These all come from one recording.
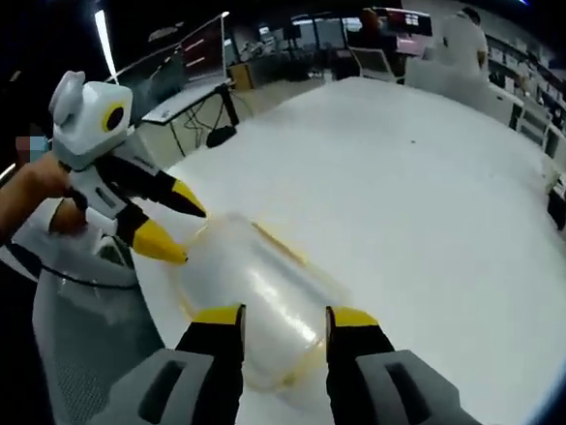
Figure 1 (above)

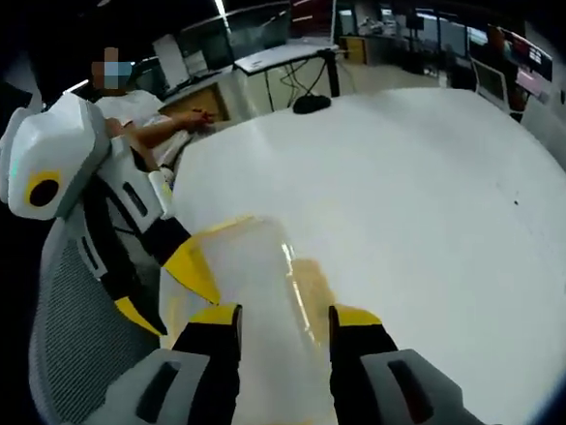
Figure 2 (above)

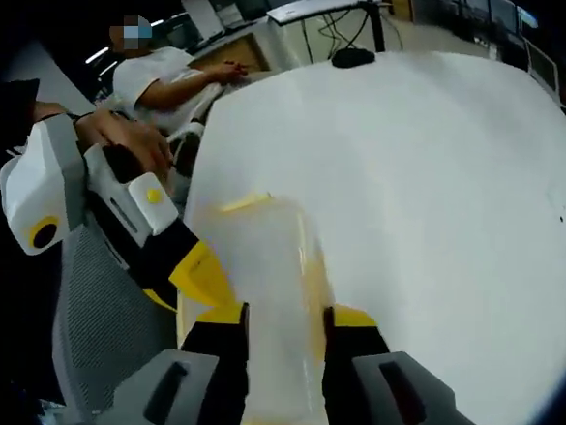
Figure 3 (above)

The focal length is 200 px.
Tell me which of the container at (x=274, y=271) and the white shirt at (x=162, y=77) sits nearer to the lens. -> container
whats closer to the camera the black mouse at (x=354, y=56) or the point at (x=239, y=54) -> black mouse at (x=354, y=56)
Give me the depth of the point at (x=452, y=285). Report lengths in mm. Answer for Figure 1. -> 172
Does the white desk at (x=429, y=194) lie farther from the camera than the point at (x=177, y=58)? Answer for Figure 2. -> nope
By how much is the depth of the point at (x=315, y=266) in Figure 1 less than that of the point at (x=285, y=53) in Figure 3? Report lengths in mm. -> 1411
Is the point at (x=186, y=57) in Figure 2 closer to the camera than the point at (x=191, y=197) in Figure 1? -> nope
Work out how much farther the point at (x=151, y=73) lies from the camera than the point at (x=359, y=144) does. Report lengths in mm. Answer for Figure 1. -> 2691
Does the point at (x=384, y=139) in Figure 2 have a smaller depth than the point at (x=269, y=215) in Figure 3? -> nope
